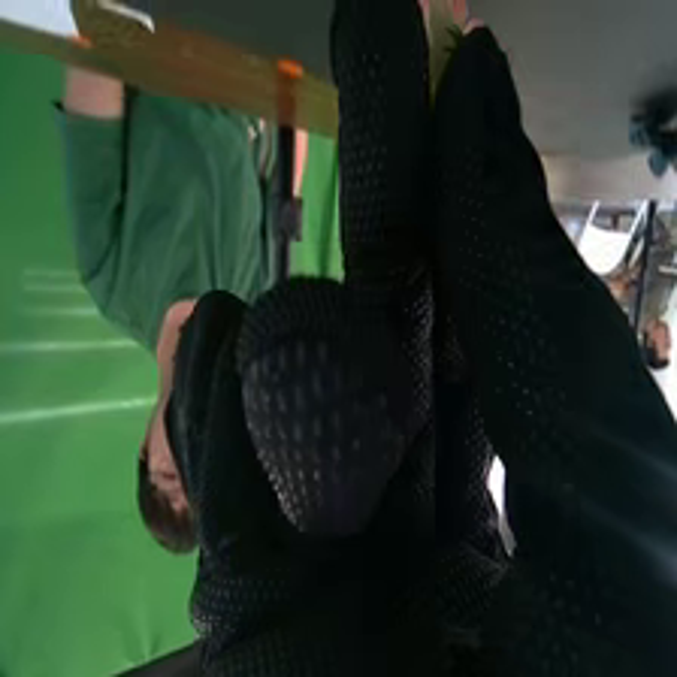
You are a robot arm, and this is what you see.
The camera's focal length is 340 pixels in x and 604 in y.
[request] For this image, is the point at x=297, y=204 less than 76cm away from the camera? Reply YES or NO.
[reply] YES
[request] So how far away from us is the point at x=243, y=49 in this picture?
[reply] Approx. 21.6cm
[request] Quick one: depth of the point at x=216, y=83?
[reply] Approx. 27.8cm
[request] Give me the range from the camera to the point at x=330, y=152.
[reply] Approx. 150.1cm
[request] distance camera the point at x=246, y=101
[reply] Approx. 31.8cm
[request] Give me the range from the camera to the point at x=279, y=74.
[reply] Approx. 24.5cm
[request] If I drew a straight line from the point at x=37, y=31 to the point at x=246, y=101, how long would it be?
[reply] Approx. 14.6cm
